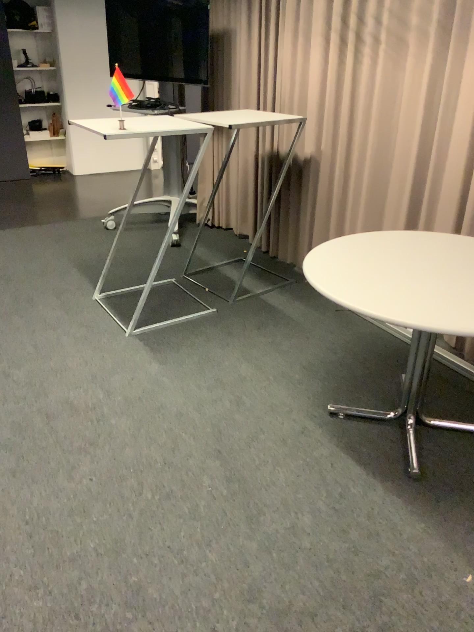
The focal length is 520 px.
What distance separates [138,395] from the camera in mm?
2471

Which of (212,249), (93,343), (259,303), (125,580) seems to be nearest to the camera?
(125,580)

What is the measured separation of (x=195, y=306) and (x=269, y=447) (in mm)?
1355

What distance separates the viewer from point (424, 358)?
2.30m

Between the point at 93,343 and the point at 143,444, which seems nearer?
the point at 143,444

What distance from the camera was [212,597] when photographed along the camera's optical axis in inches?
61.3

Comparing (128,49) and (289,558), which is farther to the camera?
(128,49)

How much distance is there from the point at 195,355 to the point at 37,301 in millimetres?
1246

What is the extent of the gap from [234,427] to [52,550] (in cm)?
87

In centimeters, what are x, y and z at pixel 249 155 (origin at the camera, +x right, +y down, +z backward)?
(11, -123, -418)

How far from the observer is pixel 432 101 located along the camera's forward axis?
262 cm

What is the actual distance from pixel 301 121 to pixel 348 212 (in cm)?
64

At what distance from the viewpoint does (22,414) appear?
231 cm

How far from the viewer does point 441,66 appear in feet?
8.27

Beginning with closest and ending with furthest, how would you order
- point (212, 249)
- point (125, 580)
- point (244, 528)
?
point (125, 580)
point (244, 528)
point (212, 249)

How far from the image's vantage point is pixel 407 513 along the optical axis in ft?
6.00

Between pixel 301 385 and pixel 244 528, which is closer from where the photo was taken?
pixel 244 528

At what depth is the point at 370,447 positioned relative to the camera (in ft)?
7.04

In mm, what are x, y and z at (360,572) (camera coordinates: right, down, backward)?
(386, 817, -1622)

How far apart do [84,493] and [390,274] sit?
1.38 m

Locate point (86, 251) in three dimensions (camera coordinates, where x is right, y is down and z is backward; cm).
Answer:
(-119, -46, -418)

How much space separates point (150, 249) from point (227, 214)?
0.72m

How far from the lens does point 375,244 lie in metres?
2.22
